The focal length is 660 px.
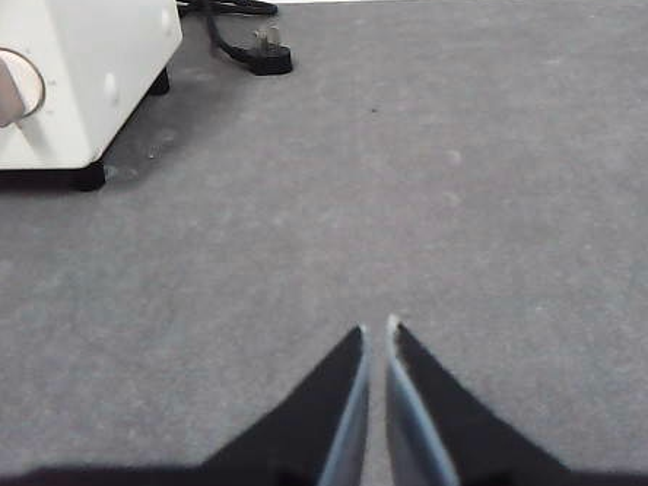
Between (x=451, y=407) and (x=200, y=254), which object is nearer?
(x=451, y=407)

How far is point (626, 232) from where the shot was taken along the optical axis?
353 mm

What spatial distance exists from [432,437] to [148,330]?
0.809 ft

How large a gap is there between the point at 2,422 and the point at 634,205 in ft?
1.107

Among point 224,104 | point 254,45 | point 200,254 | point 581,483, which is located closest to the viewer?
point 581,483

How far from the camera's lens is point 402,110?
1.631ft

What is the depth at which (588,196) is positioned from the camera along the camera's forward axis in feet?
1.265

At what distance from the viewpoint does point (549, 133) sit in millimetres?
454

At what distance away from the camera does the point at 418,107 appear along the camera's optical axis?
498 millimetres

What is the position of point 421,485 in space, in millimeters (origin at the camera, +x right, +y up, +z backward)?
(14, -34, -94)

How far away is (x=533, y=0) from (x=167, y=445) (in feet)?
2.078

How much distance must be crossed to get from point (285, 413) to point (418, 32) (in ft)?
1.965

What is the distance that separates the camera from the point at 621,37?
0.604 metres

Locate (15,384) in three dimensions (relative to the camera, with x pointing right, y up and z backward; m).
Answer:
(-0.128, -0.059, -0.292)

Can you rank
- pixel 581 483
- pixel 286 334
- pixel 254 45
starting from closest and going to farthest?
pixel 581 483
pixel 286 334
pixel 254 45

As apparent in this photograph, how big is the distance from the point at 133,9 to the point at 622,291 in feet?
1.133

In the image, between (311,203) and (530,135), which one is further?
(530,135)

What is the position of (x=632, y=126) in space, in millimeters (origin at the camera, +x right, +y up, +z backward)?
(223, 84, -456)

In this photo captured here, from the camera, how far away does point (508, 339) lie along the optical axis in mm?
295

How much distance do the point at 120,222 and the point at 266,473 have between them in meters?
0.348

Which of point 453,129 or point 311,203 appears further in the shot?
point 453,129

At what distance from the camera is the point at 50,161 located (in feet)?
1.253

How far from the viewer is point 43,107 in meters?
0.361
